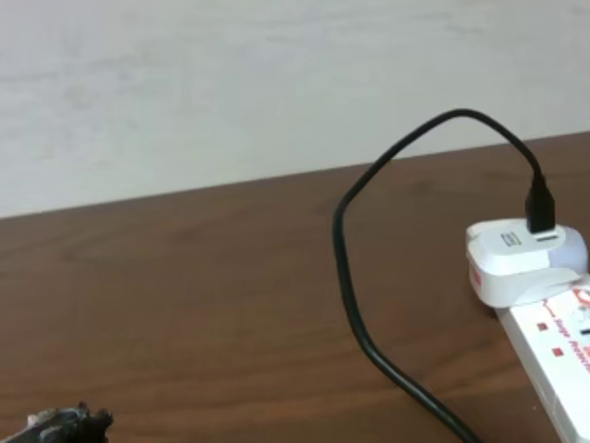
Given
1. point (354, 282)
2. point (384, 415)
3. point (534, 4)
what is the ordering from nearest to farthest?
point (384, 415) → point (354, 282) → point (534, 4)

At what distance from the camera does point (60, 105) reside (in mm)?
599

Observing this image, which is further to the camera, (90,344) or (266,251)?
(266,251)

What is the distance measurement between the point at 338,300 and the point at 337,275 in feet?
0.105

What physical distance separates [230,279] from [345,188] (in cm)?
17.2

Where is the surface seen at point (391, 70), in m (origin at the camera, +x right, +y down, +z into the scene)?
(0.100, -0.153, 0.579)

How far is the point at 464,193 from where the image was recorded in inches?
20.24

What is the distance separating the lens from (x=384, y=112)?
599mm

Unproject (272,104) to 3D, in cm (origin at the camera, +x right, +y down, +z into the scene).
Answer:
(-2.1, -11.9, 59.7)

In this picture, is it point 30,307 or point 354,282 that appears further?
point 30,307

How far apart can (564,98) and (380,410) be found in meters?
0.441

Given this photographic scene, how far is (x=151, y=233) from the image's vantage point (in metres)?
0.558

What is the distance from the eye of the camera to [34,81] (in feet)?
1.934

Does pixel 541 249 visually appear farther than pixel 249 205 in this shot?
No

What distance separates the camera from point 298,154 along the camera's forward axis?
24.47 inches

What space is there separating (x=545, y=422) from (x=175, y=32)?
47.1 centimetres

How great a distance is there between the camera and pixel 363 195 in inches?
21.60

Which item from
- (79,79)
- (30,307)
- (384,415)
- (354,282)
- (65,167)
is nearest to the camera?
(384,415)

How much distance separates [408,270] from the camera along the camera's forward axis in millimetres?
422

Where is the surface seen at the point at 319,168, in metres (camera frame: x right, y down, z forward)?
(0.029, -0.057, 0.628)

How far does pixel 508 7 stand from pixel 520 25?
2.2 centimetres

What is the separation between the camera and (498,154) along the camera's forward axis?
0.576 m

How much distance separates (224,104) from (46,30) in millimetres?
171
